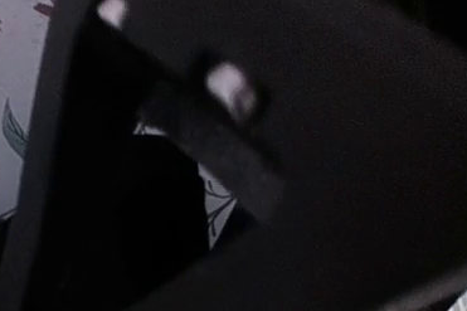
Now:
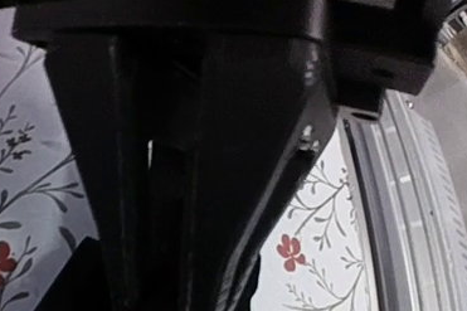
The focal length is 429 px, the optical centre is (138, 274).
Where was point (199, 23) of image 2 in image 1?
moved
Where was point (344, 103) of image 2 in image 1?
moved
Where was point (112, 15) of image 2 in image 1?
moved
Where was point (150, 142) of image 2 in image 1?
moved
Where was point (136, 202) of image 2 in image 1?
moved
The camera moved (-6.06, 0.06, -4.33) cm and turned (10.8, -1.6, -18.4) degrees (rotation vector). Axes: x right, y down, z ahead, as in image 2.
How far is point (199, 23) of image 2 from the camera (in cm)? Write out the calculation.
In image 1: it moved, so can't triangulate
Depth ≈ 6.6 cm
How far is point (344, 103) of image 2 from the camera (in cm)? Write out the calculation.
In image 1: it moved, so can't triangulate
Depth ≈ 9.8 cm
